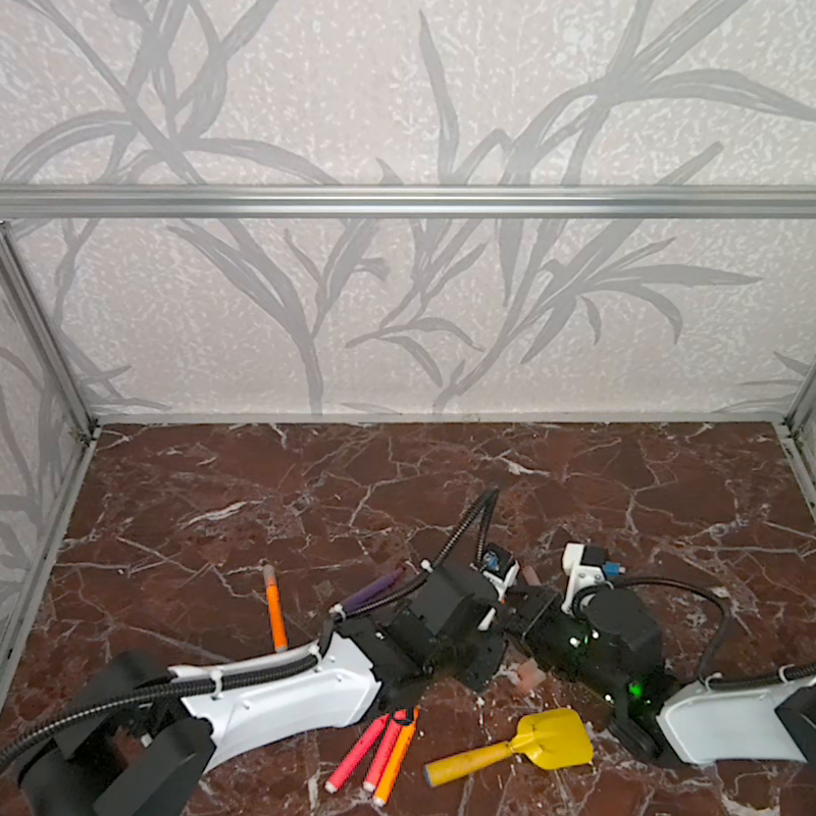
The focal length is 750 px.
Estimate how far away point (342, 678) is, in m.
0.59
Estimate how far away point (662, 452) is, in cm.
120.4
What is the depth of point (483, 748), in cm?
87.9
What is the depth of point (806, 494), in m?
1.17
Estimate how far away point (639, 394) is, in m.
1.26
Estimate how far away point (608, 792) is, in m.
0.86
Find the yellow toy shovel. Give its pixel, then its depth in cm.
(555, 738), 89.0 cm
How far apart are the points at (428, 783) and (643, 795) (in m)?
0.25
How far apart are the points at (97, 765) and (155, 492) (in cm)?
71.8
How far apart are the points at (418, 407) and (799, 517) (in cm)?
61.3
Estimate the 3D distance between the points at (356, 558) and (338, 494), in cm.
12.3
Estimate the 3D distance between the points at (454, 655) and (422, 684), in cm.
7.7
